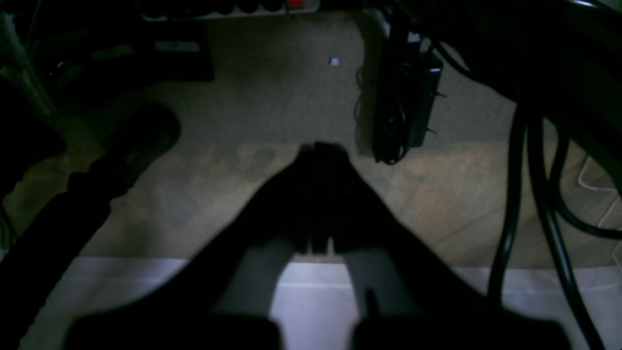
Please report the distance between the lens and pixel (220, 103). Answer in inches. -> The camera is 22.2 in from pixel (220, 103).
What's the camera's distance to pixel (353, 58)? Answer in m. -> 0.508 m from the camera.
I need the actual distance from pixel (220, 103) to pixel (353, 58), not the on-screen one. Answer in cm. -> The distance is about 29.1 cm.
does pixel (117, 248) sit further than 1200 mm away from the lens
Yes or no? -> No
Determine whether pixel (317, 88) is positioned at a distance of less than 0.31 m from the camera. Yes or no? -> No
